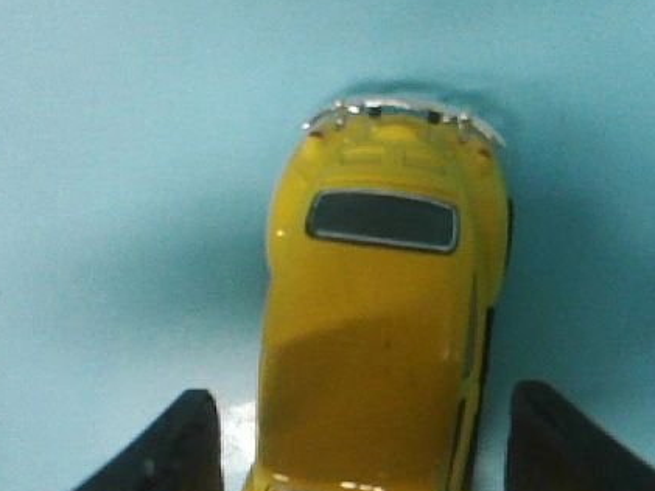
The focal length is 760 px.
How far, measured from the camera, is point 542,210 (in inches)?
6.16

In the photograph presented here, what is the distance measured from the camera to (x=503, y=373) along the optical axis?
16.0cm

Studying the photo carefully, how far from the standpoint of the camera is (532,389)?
0.359 feet

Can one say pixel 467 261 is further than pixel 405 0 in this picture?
No

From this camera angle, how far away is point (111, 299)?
17.4 centimetres

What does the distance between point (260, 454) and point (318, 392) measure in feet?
0.050

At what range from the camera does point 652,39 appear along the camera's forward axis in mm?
151

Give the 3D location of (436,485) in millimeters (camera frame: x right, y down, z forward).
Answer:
(18, 40, 127)

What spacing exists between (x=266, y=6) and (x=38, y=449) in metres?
0.112

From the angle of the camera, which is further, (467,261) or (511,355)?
(511,355)

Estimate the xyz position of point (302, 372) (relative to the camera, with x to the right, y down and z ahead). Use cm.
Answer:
(-0.4, 2.2, 13.0)

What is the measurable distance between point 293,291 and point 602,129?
0.237ft

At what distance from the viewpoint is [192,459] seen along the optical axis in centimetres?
9.9

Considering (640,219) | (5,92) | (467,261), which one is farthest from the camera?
(5,92)

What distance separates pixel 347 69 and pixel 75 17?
0.199 feet

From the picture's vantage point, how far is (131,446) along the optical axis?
9.3 centimetres

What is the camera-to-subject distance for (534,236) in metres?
0.157
